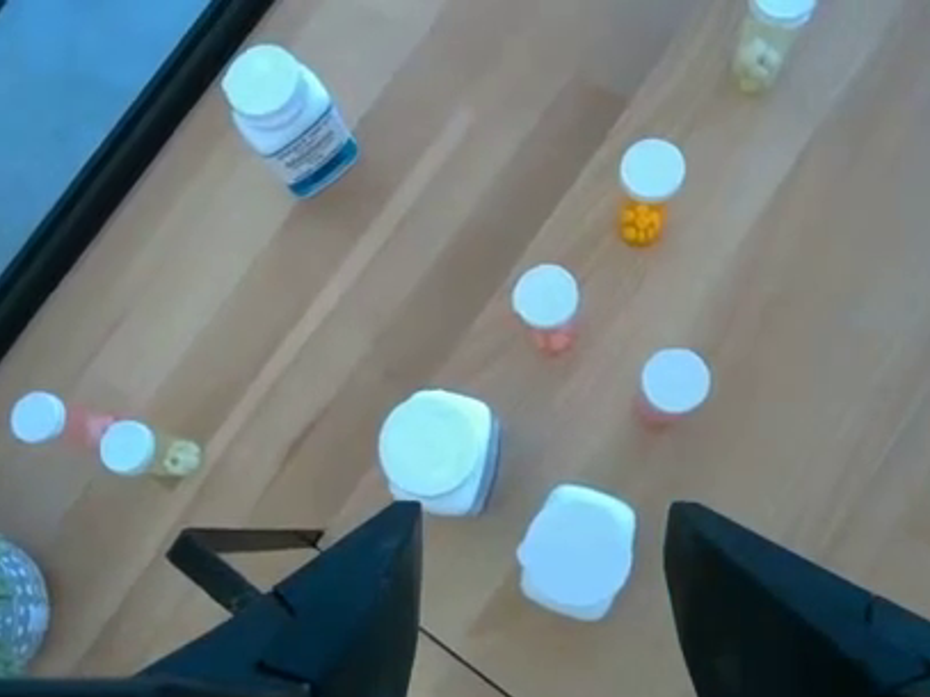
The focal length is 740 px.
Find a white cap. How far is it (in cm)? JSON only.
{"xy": [652, 167], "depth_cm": 31.3}
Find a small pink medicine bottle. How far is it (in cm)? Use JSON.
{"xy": [46, 419], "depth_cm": 38.4}
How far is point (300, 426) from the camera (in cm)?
42.9
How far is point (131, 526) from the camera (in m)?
0.435
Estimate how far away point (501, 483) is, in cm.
36.2
